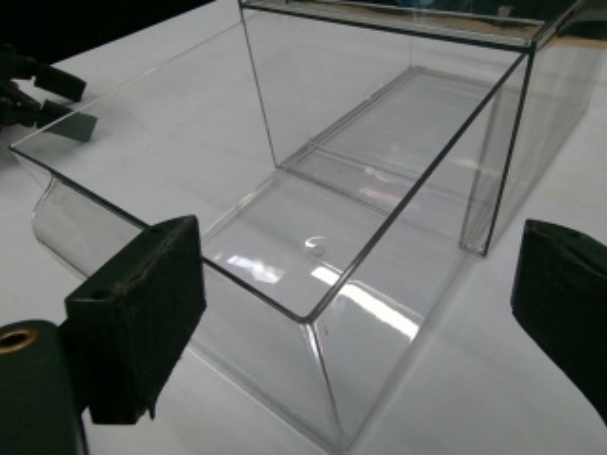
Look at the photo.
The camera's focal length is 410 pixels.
Input: Point (427, 416) vs point (147, 59): is the first one nearer the camera? Write 1 for yes and 0 for no.
Output: 1
Input: Estimate depth: point (558, 63). A rough figure will do.
Output: Roughly 17 cm
Input: Of the two, point (183, 418) and point (298, 228), which is closest to the camera?
Output: Point (183, 418)
Input: I want to know how far point (298, 228) is from point (147, 59). A rough figure will do.
Output: Roughly 36 cm
Input: please estimate depth for point (122, 143)
A rough figure will do.
Output: Roughly 21 cm
Input: Can you estimate how far point (183, 418) is from point (122, 143)? A rough figure will do.
Output: Roughly 13 cm
